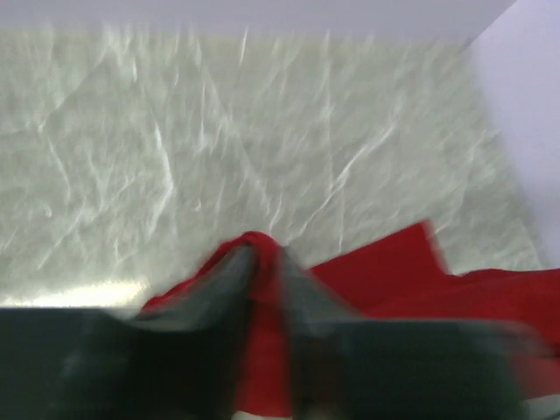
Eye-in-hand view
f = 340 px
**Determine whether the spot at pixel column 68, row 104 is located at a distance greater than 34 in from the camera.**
No

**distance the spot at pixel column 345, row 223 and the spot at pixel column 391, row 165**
Somewhere around 5.7 in.

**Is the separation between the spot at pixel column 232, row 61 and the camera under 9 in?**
No

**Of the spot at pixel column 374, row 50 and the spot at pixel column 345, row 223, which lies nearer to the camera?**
The spot at pixel column 345, row 223 is closer.

